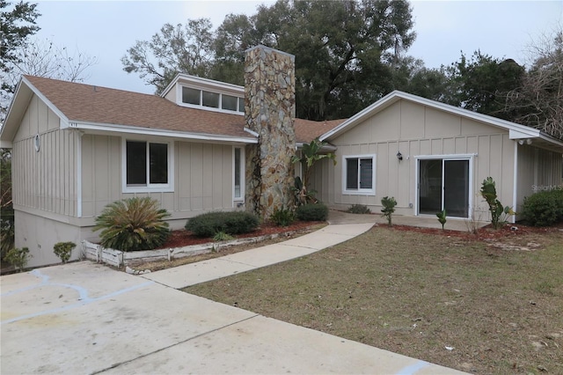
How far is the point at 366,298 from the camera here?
17.2 feet

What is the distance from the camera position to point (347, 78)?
95.9 feet

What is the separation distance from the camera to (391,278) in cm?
627

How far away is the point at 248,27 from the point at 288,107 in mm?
20909

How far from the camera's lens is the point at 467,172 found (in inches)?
489

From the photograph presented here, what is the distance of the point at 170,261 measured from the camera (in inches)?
304

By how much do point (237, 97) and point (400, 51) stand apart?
2052 cm

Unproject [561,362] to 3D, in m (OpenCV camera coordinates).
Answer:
(2.59, 1.62, 3.38)

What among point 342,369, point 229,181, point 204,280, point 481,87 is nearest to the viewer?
point 342,369

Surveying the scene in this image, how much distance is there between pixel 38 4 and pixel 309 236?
2172 cm

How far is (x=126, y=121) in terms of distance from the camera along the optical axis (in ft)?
31.2

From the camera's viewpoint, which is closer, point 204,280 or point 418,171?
point 204,280

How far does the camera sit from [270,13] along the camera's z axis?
3011 cm

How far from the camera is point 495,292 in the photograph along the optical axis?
17.9ft

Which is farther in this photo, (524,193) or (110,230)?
(524,193)

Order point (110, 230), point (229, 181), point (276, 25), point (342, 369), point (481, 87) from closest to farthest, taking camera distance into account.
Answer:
1. point (342, 369)
2. point (110, 230)
3. point (229, 181)
4. point (481, 87)
5. point (276, 25)

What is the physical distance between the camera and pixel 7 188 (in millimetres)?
17516

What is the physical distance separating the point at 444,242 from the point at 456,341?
5901 millimetres

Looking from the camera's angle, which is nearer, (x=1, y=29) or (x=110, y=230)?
(x=110, y=230)

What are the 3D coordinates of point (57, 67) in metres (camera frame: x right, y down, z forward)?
(-13.67, -7.33, 22.30)

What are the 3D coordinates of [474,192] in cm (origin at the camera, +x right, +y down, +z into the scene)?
(648, 16, 1227)

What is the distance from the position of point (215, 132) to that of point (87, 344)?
8.29 meters

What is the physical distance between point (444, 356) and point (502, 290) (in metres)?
2.68
